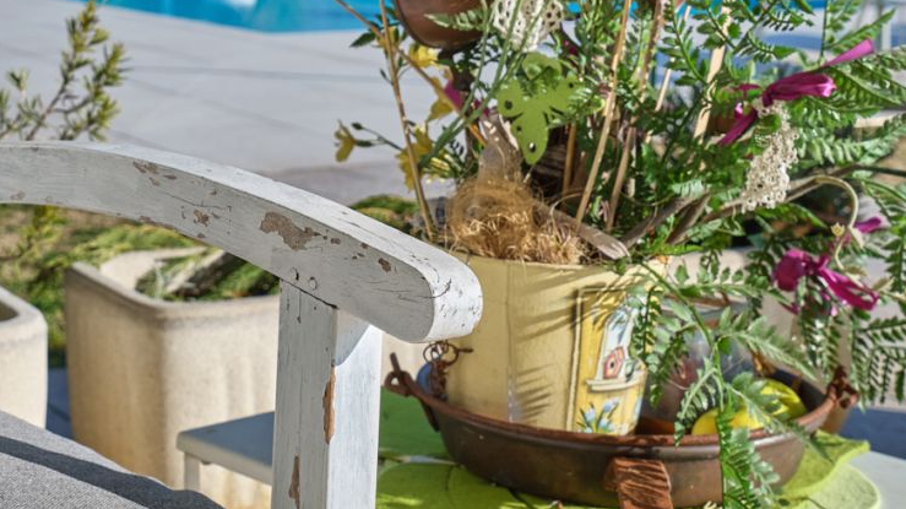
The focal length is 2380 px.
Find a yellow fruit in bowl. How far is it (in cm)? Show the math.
Position in the image: (748, 420)
Edges: (689, 431), (799, 396)
Apparent span = sqrt((799 - 689)^2 + (431 - 396)^2) = 115 px
True span ≈ 8.6 cm
Depth = focal length * true span / apparent span = 2380 * 8.6 / 115 = 178.0 cm
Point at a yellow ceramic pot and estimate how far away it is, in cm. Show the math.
Position in the image: (551, 348)
Edges: (477, 325), (644, 377)
Apparent span = sqrt((644 - 477)^2 + (377 - 325)^2) = 175 px
True span ≈ 12.4 cm
Depth = focal length * true span / apparent span = 2380 * 12.4 / 175 = 168.6 cm
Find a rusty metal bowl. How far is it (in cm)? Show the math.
Position in the image: (598, 451)
Edges: (385, 384), (802, 455)
Apparent span = sqrt((802 - 385)^2 + (455 - 384)^2) = 423 px
True span ≈ 30.2 cm
Depth = focal length * true span / apparent span = 2380 * 30.2 / 423 = 169.9 cm
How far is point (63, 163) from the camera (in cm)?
177.7
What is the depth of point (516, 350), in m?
1.692
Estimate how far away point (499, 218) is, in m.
1.698
